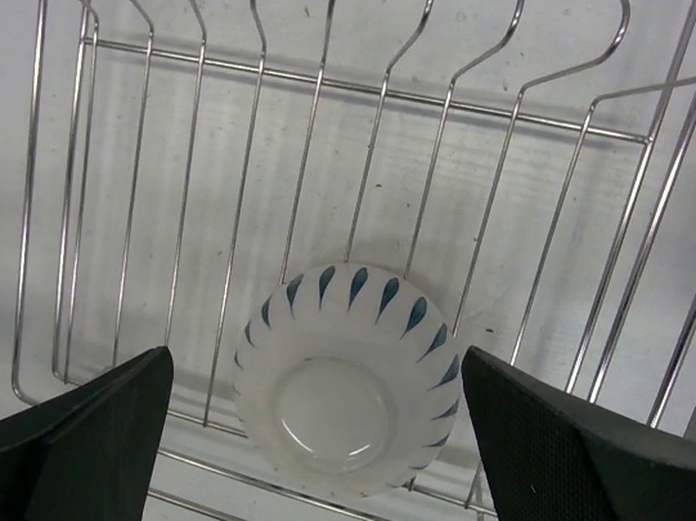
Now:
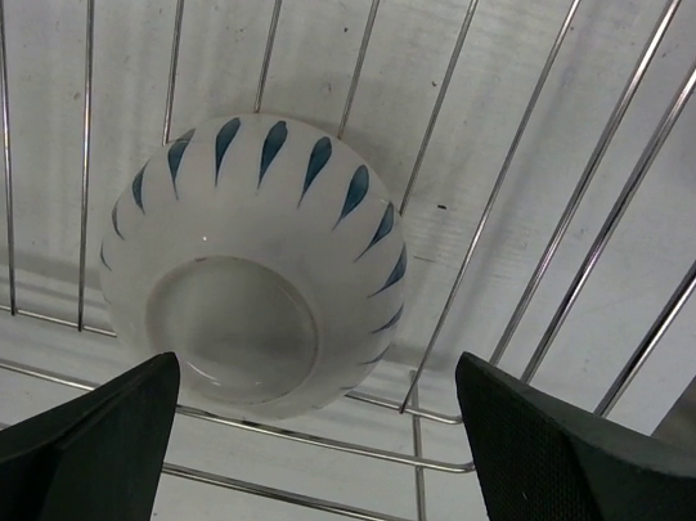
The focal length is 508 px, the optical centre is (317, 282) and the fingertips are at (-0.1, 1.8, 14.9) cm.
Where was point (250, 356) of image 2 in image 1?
[341, 433]
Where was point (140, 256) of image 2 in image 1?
[265, 359]
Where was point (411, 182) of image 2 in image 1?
[459, 309]
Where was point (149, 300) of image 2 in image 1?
[270, 389]
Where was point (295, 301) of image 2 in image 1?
[375, 391]
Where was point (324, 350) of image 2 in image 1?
[396, 431]
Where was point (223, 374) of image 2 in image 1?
[320, 448]
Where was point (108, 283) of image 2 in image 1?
[240, 379]
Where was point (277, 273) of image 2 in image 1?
[362, 369]
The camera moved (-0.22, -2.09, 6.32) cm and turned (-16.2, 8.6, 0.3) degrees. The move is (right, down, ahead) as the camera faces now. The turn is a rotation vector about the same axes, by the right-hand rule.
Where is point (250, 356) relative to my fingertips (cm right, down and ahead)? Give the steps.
Same point in image 1: (341, 433)
Lens distortion: small
Without the rotation = (341, 433) rotated by (16.2, -8.6, -0.3) degrees = (265, 285)
Disparity in y = 285 - 356 = -71 px
Pixels from centre = 285 - 282 = 3 px
Depth = (focal length * move down - pixels from centre * move ahead) / disparity = (508 * (-2.09) - 3 * 6.32) / (-71) = (-1061.72 - 18.96) / (-71) = -1080.68 / (-71) = 15.2 cm
Right of the camera = (x - centre x) * depth / focal length = (250 - 317) * 15.2 / 508 = -2.0 cm
Down from the camera = (y - centre y) * depth / focal length = (356 - 282) * 15.2 / 508 = 2.2 cm
Offset = (right, down, depth) - fingertips = (-2.0, 2.2, 15.2) - (-0.1, 1.8, 14.9) = (-1.9, 0.4, 0.3) cm
Between the fingers? yes
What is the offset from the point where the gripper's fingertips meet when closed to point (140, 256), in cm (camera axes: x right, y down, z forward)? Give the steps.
Same point in image 1: (265, 359)
Lens distortion: small
Without the rotation = (265, 359) rotated by (16.2, -8.6, -0.3) degrees = (186, 215)
Disparity in x = 186 - 140 = 46 px
Pixels from centre = 186 - 317 = -131 px
Depth = (focal length * move right - pixels from centre * move ahead) / disparity = (508 * (-0.22) - (-131) * 6.32) / 46 = (-111.76 - (-827.92)) / 46 = 716.16 / 46 = 15.6 cm
Right of the camera = (x - centre x) * depth / focal length = (140 - 317) * 15.6 / 508 = -5.4 cm
Down from the camera = (y - centre y) * depth / focal length = (256 - 282) * 15.6 / 508 = -0.8 cm
Offset = (right, down, depth) - fingertips = (-5.4, -0.8, 15.6) - (-0.1, 1.8, 14.9) = (-5.3, -2.6, 0.7) cm
Between the fingers? no
